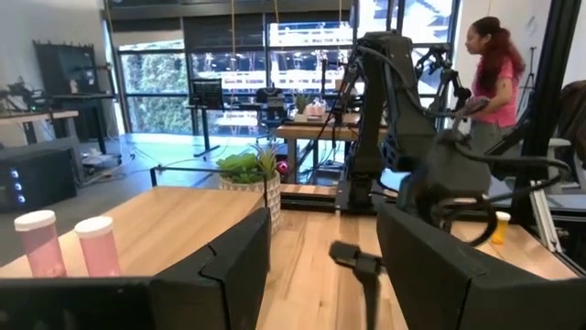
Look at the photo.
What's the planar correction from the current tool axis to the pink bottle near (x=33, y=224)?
23.2 centimetres left, then 7.4 centimetres down
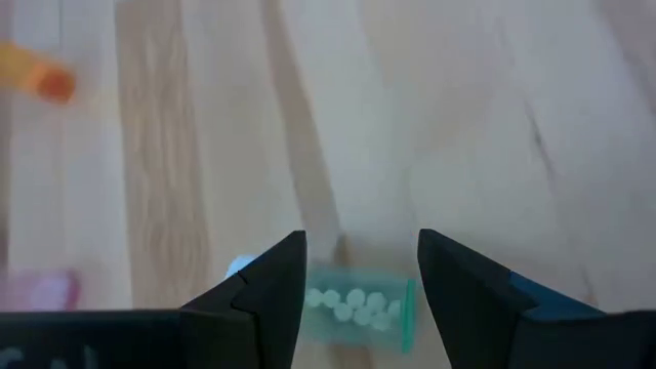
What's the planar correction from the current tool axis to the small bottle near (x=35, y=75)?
17.0 centimetres left, then 5.2 centimetres up
